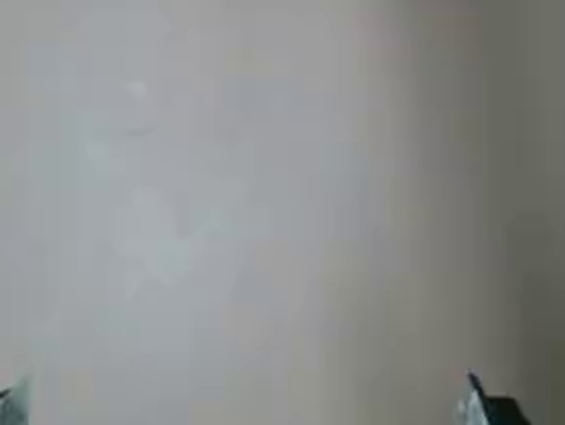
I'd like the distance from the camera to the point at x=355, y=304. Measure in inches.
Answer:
23.1
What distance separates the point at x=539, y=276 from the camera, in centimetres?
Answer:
57.5
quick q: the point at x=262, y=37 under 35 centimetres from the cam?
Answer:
no
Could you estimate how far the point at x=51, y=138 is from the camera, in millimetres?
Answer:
553
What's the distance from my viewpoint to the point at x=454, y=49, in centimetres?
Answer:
52.7
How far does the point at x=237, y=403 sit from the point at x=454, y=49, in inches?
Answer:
12.2
